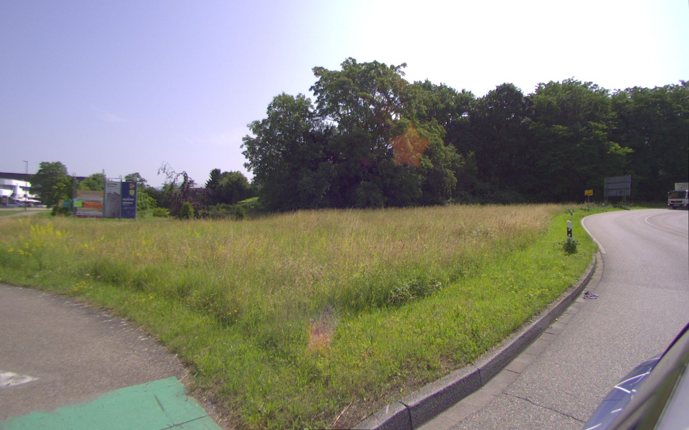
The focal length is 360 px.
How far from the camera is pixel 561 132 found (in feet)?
193

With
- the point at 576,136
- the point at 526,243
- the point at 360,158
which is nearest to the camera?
the point at 526,243

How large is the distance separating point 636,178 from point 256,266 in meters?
70.7

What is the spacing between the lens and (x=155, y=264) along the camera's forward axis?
271 inches

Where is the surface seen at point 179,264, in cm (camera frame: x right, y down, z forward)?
(-333, 108, 742)

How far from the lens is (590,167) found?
56.7 meters

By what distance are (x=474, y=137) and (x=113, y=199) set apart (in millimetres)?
55835

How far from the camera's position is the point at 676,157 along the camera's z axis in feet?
199

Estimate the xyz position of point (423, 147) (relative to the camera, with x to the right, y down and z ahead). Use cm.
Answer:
(1248, -917, 5310)

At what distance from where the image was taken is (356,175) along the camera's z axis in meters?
50.5

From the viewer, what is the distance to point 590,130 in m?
61.6

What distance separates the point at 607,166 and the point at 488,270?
64606mm

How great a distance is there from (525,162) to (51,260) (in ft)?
220

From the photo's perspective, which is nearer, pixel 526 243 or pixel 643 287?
pixel 643 287

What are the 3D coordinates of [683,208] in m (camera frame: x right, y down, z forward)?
(45.94, -0.39, 47.62)

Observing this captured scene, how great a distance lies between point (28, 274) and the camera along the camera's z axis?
23.7 ft

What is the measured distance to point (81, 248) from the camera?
372 inches

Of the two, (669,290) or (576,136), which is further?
(576,136)

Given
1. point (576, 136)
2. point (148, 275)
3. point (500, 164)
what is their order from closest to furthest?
point (148, 275) → point (576, 136) → point (500, 164)

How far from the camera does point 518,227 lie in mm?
11938

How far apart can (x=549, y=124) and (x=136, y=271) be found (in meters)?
80.6

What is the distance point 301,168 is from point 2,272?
38.5 meters

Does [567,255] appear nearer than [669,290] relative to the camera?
No
